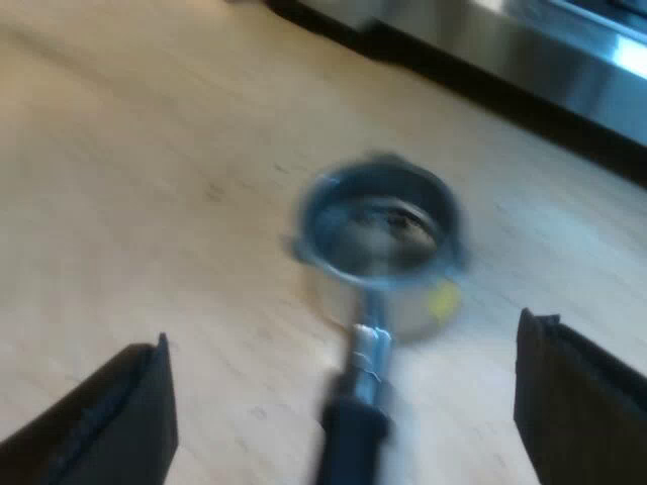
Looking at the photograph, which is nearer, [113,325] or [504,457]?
[504,457]

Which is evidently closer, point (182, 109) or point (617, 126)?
point (617, 126)

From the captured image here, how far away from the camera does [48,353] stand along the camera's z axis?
230 mm

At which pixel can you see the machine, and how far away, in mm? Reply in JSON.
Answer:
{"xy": [526, 52], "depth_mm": 263}

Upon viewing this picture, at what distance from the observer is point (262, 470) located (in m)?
0.208

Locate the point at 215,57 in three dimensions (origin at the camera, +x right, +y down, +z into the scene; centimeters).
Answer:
(-6.0, -10.2, 32.1)

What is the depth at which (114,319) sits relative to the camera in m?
0.238

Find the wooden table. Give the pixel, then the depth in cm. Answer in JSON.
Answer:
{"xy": [152, 152], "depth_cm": 28.5}

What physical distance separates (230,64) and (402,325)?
6.83 inches

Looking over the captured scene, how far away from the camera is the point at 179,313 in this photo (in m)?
0.239

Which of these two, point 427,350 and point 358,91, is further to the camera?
point 358,91

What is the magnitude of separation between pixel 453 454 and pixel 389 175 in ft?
0.339

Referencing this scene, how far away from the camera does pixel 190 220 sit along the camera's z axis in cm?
26.4

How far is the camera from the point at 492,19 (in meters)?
0.262

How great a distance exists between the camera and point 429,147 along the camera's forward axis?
0.288 metres

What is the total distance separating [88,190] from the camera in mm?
272

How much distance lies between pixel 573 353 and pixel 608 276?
176 mm

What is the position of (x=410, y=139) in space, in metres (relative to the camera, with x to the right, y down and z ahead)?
(0.037, -0.053, 0.291)

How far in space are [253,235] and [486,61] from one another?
130 millimetres
